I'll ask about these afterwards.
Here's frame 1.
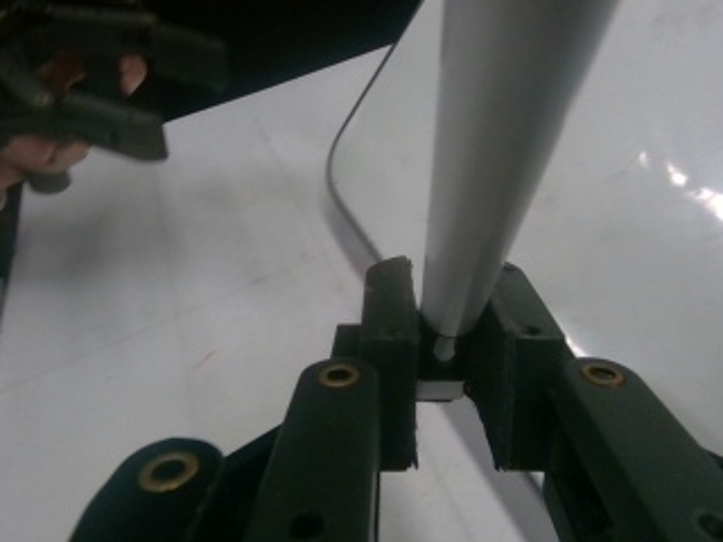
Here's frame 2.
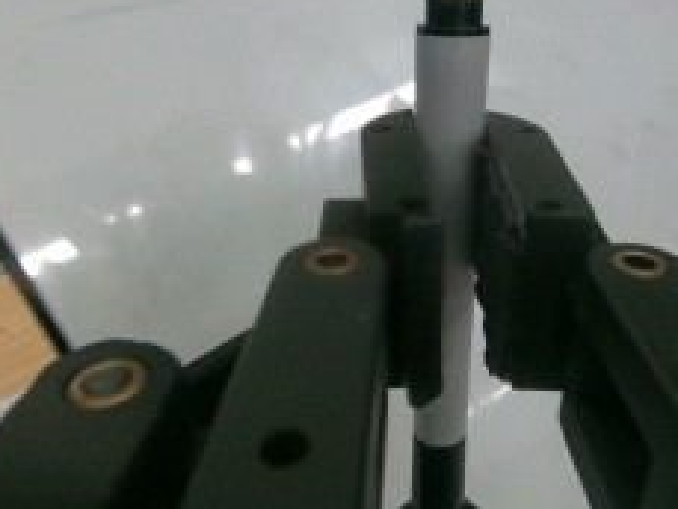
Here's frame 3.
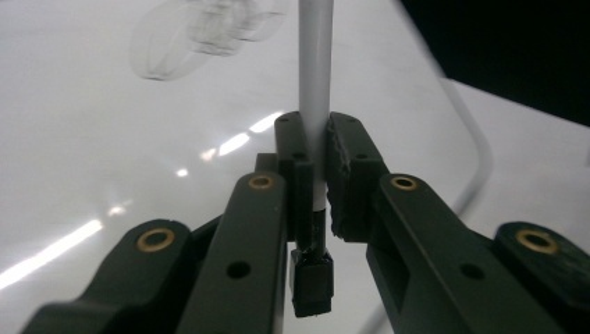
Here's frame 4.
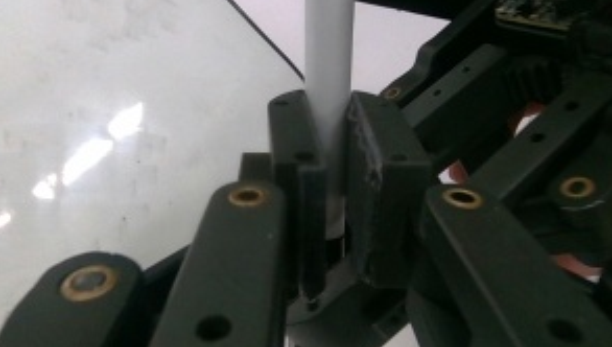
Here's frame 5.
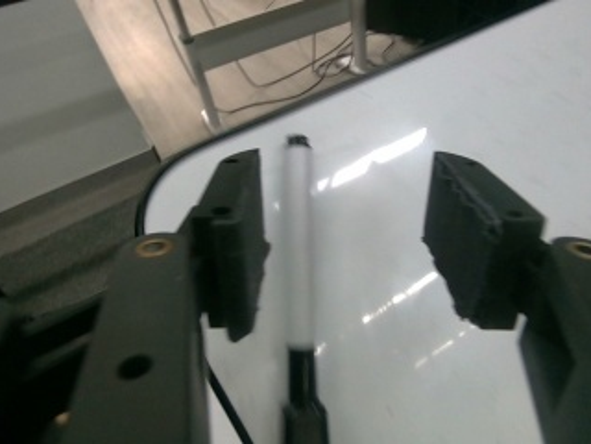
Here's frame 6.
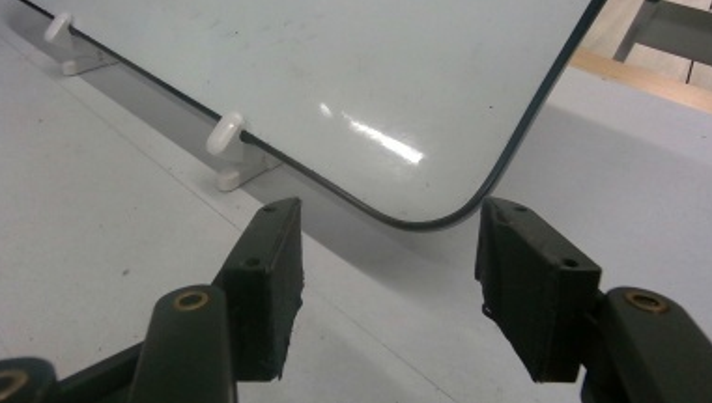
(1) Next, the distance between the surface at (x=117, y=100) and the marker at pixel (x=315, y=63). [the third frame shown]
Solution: roughly 135 mm
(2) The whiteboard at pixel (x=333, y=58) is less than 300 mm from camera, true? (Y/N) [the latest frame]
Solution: Y.
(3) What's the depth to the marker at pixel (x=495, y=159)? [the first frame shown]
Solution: Depth: 47 mm.
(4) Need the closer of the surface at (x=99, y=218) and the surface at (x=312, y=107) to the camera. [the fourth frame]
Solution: The surface at (x=312, y=107), I think.
